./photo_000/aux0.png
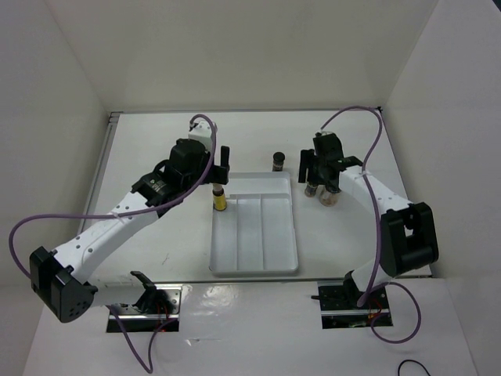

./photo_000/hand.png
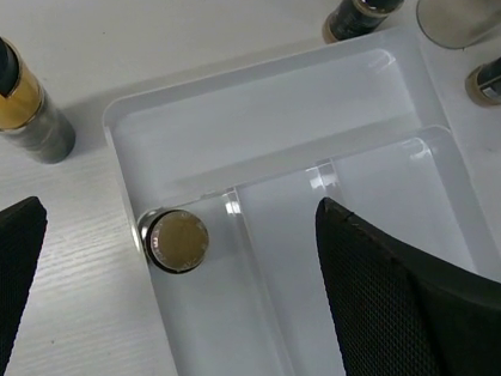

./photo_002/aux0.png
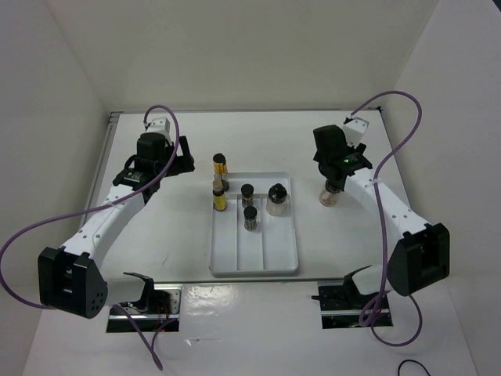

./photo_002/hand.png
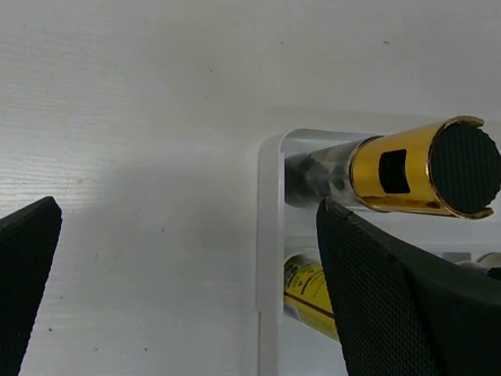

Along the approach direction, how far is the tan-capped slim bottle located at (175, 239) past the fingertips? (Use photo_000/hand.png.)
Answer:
Around 29 millimetres to go.
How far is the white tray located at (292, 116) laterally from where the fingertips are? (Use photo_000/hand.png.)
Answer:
Approximately 87 millimetres to the right.
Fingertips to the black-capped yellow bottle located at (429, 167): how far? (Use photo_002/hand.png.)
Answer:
Close to 103 millimetres.
